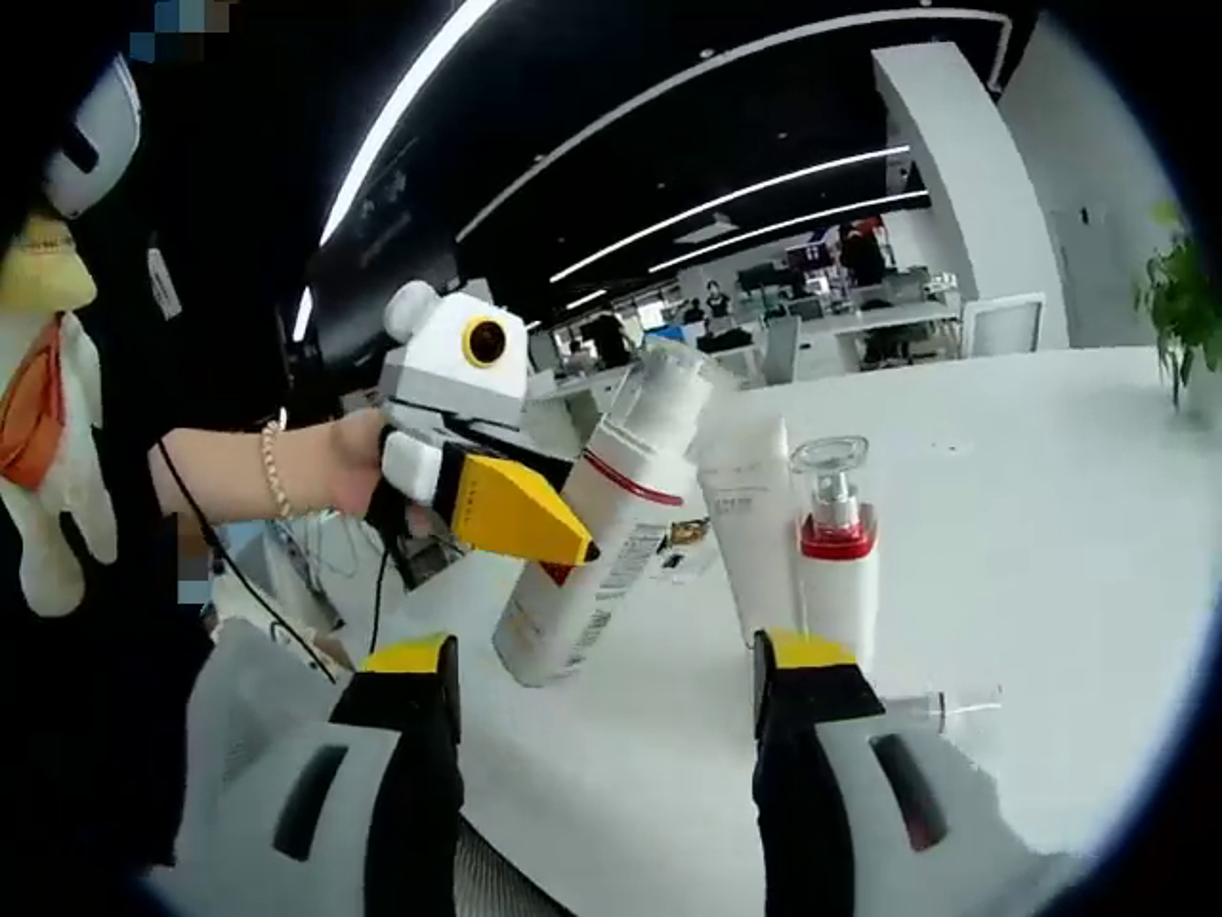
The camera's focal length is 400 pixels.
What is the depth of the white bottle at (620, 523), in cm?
11.4
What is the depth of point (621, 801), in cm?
18.1
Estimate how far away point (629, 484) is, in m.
0.106
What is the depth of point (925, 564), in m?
0.260
